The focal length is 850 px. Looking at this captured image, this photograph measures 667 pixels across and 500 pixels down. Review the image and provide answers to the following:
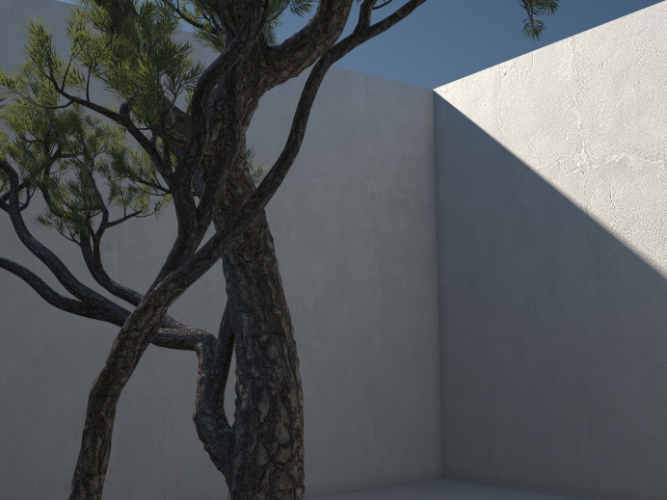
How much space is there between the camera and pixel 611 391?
474 cm

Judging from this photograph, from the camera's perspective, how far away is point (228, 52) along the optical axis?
3.91 feet

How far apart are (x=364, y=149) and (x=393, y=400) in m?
1.69

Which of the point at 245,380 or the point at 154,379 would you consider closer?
the point at 245,380

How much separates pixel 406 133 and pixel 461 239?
32.8 inches

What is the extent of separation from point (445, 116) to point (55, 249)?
2861mm

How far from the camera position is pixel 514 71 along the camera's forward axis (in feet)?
18.1

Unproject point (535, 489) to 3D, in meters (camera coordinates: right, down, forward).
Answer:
(1.25, 1.49, 5.14)

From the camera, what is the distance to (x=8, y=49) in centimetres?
449

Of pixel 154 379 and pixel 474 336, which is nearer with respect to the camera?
pixel 154 379

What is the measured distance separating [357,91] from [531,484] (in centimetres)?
280

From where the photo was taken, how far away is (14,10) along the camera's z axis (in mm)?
4532

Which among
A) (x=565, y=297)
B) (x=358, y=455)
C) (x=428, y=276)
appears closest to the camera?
(x=565, y=297)

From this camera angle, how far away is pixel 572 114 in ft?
16.8

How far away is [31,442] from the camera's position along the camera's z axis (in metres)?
4.30

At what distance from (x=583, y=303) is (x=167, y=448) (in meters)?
2.53

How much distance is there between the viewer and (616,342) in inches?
187

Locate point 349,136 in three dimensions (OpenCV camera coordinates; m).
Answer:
(0.11, -0.74, 5.69)

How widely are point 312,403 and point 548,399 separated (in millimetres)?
1461

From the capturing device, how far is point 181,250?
4.27 feet

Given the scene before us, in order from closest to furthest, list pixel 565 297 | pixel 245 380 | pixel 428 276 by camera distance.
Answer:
pixel 245 380
pixel 565 297
pixel 428 276

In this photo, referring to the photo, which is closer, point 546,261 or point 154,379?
point 154,379

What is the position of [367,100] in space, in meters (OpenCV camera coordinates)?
(0.23, -1.00, 5.81)
